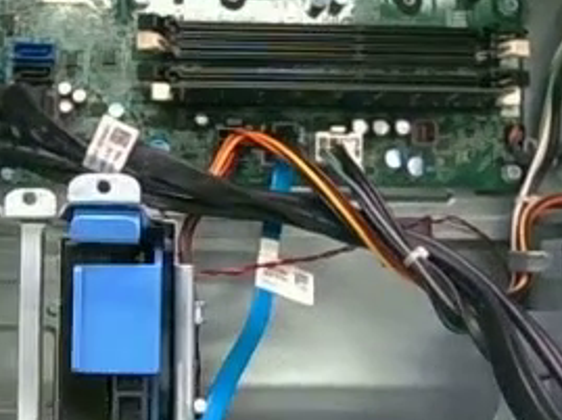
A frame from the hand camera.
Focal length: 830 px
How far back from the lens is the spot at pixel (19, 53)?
32.8 cm
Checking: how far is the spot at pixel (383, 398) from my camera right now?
36.6 cm
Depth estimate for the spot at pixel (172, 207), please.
28.3 cm
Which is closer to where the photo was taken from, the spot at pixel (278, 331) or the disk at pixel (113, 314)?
the disk at pixel (113, 314)
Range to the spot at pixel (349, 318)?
36.7 cm
